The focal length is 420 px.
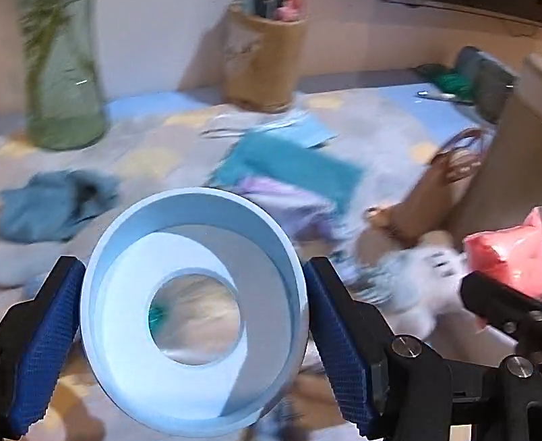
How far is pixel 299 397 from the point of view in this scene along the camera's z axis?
25.2cm

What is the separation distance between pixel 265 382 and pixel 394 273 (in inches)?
8.11

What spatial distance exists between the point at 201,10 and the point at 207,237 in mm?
411

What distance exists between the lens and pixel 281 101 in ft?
1.59

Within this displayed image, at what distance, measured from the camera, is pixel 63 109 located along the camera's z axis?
0.37 m

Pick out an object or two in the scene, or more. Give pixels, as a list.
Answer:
- light blue funnel-shaped ring (195,311)

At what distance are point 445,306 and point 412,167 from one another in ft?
0.74

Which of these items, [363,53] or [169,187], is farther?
[363,53]

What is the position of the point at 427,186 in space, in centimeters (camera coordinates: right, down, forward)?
(13.3, -2.4, 33.5)

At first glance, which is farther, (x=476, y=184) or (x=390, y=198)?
(x=390, y=198)

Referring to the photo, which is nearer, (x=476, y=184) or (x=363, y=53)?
(x=476, y=184)

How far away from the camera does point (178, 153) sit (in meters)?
0.40

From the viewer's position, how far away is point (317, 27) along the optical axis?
545 millimetres

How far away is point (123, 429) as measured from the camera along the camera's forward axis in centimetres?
21.4

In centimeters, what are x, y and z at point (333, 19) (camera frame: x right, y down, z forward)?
(10.0, -28.4, 54.9)

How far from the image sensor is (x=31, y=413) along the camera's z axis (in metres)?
0.06

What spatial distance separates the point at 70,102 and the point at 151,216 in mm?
323

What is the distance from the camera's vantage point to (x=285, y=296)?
116 millimetres
